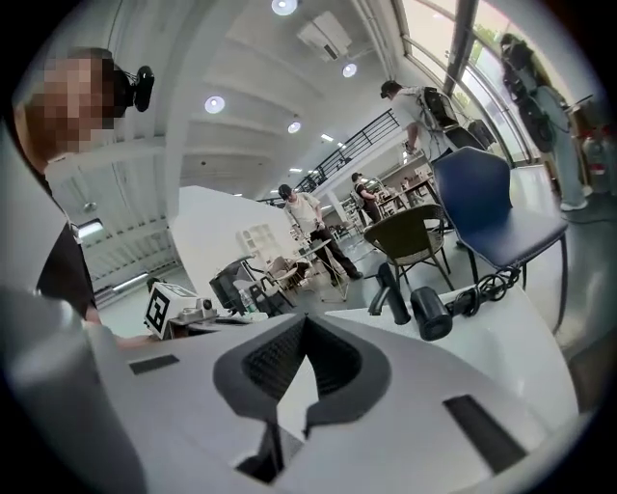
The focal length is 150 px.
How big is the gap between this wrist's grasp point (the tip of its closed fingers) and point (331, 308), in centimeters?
162.6

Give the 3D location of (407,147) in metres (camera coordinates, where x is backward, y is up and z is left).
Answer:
(-1.093, 0.937, -0.955)

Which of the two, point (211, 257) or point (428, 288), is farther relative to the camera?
point (211, 257)

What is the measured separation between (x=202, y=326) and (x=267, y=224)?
4.439m

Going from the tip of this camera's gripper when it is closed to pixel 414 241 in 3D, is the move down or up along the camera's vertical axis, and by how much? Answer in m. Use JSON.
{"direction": "up", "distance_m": 0.066}

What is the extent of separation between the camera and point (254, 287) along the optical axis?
1.694 meters

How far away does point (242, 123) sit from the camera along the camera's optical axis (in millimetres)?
3727

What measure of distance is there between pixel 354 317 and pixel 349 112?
668.4cm

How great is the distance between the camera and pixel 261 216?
14.201ft

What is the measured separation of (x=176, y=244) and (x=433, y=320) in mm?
3130

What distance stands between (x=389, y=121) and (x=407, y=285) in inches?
220.03

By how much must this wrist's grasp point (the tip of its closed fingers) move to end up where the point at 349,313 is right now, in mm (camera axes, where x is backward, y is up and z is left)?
(-374, -193, -153)

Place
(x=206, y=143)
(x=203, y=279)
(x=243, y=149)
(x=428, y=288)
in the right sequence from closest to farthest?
(x=428, y=288) → (x=203, y=279) → (x=206, y=143) → (x=243, y=149)

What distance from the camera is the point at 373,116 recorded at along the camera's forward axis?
412.2cm

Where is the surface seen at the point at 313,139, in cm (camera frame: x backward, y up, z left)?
(-552.0, 453.4, -23.2)

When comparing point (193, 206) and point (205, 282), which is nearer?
point (205, 282)

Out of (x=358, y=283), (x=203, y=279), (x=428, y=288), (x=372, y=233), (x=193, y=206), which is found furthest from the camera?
(x=193, y=206)

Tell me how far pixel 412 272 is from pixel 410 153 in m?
1.203

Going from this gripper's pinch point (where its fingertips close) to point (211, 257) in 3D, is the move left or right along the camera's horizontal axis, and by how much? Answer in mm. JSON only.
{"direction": "left", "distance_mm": 1860}

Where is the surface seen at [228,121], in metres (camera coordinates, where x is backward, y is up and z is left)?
(-3.413, 3.863, 2.526)

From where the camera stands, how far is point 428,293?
26.4 centimetres

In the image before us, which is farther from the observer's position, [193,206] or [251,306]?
[193,206]

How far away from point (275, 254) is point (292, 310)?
84.59 inches

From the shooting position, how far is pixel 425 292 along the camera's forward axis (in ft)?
0.888

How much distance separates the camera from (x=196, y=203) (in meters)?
2.726

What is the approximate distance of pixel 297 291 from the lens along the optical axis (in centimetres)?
283.3

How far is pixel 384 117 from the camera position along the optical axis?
3.864m
